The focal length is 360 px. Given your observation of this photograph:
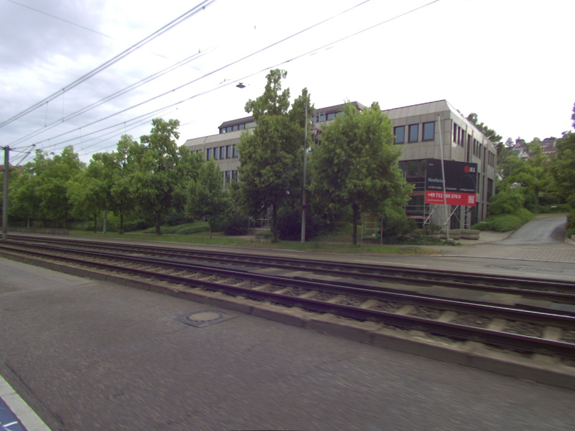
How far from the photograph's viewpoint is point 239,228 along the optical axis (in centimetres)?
3624

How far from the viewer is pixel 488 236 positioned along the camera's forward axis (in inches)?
1155

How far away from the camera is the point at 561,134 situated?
101ft

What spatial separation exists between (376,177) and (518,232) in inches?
700

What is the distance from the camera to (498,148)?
51654mm

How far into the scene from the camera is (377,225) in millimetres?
21657

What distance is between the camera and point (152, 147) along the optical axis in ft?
112

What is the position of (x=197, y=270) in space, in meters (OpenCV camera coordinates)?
(-2.61, 1.55, 10.22)

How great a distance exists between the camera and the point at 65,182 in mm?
50393

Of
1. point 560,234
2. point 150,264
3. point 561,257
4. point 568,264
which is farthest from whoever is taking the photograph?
point 560,234

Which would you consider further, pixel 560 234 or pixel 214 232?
pixel 214 232

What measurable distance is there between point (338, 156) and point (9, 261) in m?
16.2

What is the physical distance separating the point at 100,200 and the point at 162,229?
30.6 feet

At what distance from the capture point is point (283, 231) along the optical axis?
30.0 m

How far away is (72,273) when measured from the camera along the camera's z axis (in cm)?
983

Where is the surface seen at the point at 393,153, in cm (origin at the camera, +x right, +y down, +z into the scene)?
(599, -344, 2072)

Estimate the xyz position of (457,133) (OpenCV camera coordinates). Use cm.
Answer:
(1571, -739, 3428)

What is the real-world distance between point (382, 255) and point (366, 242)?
658cm

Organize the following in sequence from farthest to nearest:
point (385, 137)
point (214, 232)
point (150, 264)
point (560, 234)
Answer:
point (214, 232), point (560, 234), point (385, 137), point (150, 264)

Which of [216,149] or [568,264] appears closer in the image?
[568,264]

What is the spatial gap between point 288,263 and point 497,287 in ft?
21.8

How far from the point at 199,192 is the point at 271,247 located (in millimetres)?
8651

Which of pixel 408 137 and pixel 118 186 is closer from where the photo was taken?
pixel 408 137
